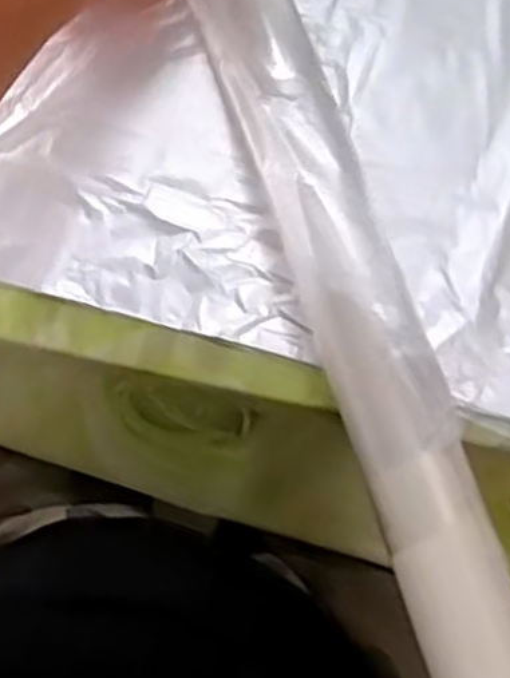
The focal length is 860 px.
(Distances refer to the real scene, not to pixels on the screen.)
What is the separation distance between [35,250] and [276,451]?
0.156m

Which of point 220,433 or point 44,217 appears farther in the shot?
point 220,433

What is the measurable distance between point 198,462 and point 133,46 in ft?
0.691

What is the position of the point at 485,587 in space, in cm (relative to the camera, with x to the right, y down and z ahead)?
(7.9, 8.5, 33.3)

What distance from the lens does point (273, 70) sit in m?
0.375

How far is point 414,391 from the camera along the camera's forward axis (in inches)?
13.36

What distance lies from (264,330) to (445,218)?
3.84 inches

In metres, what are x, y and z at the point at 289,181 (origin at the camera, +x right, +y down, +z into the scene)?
(0.014, -0.067, 0.358)

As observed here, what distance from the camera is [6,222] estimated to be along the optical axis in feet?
1.246

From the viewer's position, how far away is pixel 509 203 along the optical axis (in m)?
0.398

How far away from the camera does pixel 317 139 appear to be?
0.359 m

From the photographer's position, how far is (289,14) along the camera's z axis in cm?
38.4

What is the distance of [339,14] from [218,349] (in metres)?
0.178

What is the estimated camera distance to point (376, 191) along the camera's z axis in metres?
0.396

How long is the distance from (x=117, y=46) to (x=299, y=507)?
0.804ft

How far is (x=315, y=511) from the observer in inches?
17.54

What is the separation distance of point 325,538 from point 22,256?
0.676 feet

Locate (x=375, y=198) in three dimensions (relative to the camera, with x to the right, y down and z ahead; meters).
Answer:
(0.054, -0.065, 0.395)

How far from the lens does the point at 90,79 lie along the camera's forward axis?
0.395m
